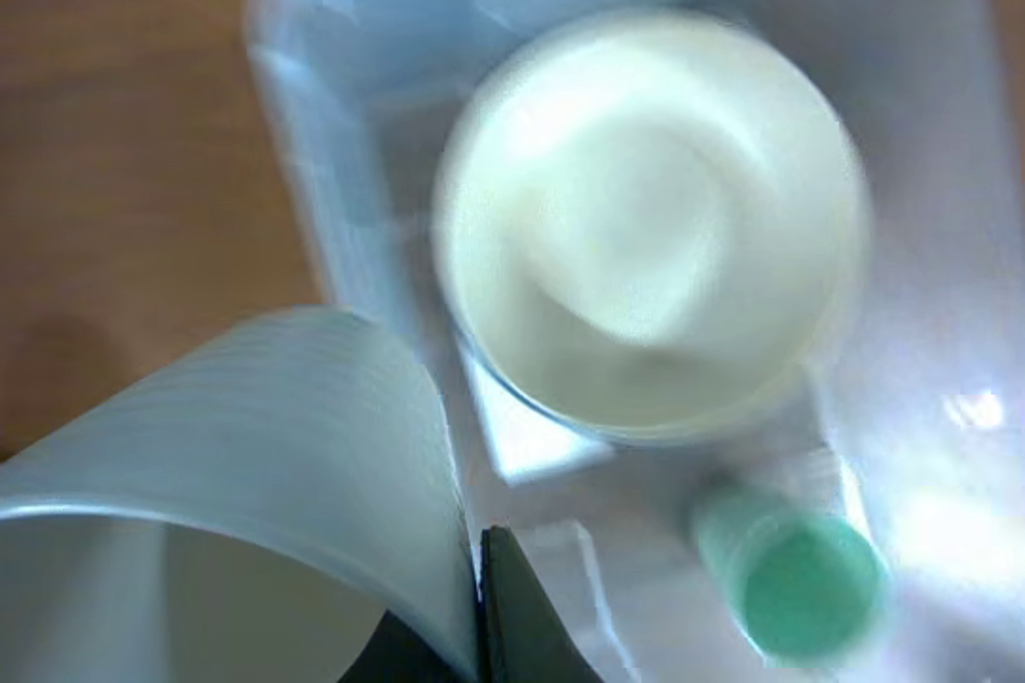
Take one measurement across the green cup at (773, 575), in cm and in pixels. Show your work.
Real size ≈ 7.1 cm
Edge pixels: (728, 601), (855, 529)
Size in the image = √((855 − 728)² + (601 − 529)²) = 146 px
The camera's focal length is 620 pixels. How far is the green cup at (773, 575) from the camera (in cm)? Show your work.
Distance from the camera = focal length × real size ÷ size in the image = 620 × 7.1 ÷ 146 = 30.2 cm
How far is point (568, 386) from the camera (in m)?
0.34
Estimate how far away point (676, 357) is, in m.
0.35
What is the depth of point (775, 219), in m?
0.32
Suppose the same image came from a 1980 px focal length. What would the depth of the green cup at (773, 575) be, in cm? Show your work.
Distance from the camera = focal length × real size ÷ size in the image = 1980 × 7.1 ÷ 146 = 96.3 cm
